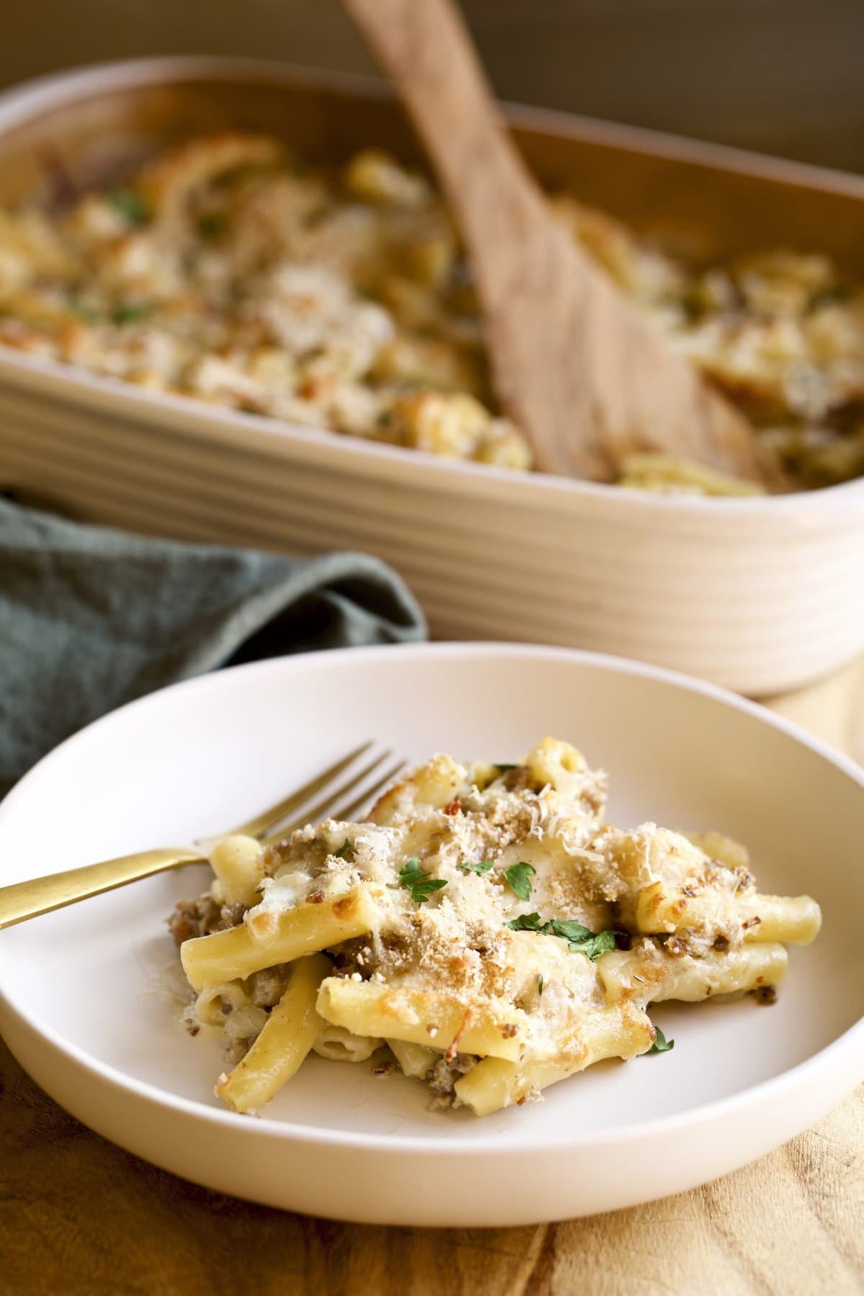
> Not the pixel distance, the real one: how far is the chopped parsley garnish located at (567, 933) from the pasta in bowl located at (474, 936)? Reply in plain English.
Best guess: 26mm.
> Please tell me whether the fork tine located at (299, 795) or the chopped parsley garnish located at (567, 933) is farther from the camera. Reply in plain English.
The fork tine.
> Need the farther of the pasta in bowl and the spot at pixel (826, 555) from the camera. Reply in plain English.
That's the spot at pixel (826, 555).
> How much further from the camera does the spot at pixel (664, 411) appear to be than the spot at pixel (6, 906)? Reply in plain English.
223mm behind.
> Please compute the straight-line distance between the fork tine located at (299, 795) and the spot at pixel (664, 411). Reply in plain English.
My estimate is 215mm.
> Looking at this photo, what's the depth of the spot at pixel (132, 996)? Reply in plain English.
The depth is 445mm.
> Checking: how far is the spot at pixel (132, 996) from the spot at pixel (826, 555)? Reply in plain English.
About 237mm, straight-line.
